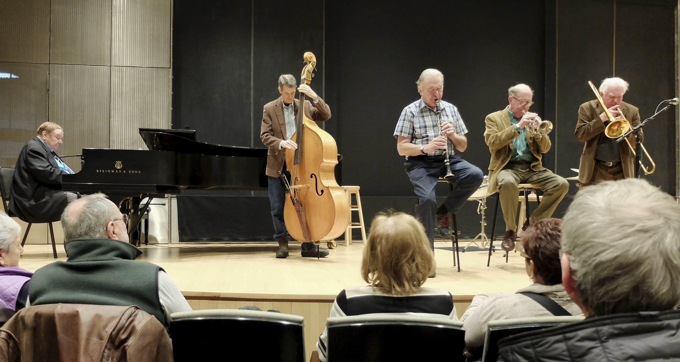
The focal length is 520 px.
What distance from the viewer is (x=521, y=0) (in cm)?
757

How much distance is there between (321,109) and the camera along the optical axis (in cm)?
467

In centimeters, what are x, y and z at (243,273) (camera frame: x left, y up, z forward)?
(69, -66, 370)

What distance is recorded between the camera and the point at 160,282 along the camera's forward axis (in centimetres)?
158

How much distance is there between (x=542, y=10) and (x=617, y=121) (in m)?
3.94

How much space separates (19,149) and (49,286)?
5.97 m

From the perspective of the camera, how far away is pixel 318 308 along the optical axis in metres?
2.85

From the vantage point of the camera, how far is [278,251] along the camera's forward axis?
4770mm

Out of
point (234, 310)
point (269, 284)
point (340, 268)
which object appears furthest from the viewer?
point (340, 268)

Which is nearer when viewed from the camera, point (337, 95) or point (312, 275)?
point (312, 275)

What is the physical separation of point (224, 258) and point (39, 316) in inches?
131

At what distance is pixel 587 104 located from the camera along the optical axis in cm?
459

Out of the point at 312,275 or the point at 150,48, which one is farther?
the point at 150,48

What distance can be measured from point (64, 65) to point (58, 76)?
17 centimetres

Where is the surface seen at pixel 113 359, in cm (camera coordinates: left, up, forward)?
(63, -50, 144)

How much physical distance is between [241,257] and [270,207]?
1.90 m

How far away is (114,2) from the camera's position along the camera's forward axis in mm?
6723

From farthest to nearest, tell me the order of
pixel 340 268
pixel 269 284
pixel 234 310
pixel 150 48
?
pixel 150 48 → pixel 340 268 → pixel 269 284 → pixel 234 310

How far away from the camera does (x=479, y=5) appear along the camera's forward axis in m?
7.50

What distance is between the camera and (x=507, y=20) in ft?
24.8

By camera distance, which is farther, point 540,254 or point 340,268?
point 340,268

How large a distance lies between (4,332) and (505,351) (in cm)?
136

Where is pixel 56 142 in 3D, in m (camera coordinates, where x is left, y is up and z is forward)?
(2.75, 0.37, 4.99)
